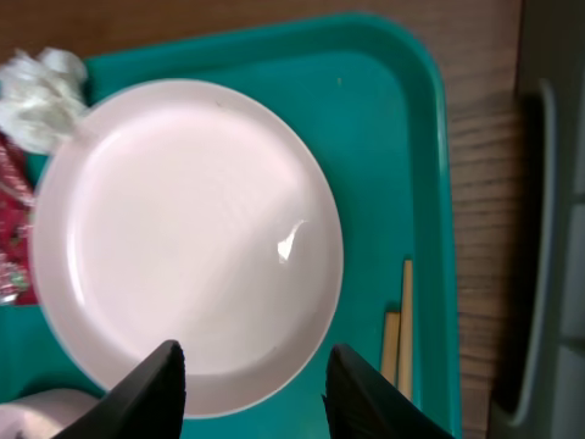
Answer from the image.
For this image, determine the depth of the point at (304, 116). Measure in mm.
220
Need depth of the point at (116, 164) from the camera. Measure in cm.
22.6
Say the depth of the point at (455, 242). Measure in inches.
8.4
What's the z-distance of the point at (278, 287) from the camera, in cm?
22.0
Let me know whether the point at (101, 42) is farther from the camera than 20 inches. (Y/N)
N
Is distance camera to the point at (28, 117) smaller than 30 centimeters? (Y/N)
Y
